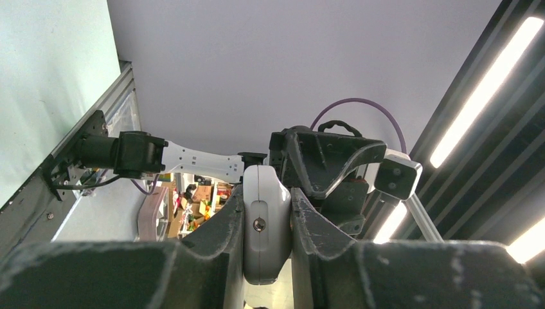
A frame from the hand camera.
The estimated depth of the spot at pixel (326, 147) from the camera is twenty-seven centimetres.
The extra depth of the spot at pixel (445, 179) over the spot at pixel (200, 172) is one hundred sixty-two centimetres.
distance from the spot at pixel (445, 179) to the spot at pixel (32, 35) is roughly two hundred fifty-three centimetres
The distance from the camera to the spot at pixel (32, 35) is thirty-eight centimetres.
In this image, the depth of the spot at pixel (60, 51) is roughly forty-four centimetres.
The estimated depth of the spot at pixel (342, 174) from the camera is twenty-three centimetres.
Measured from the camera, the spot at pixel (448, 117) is two hundred twenty-seven centimetres away.
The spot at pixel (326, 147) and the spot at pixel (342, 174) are five centimetres apart.
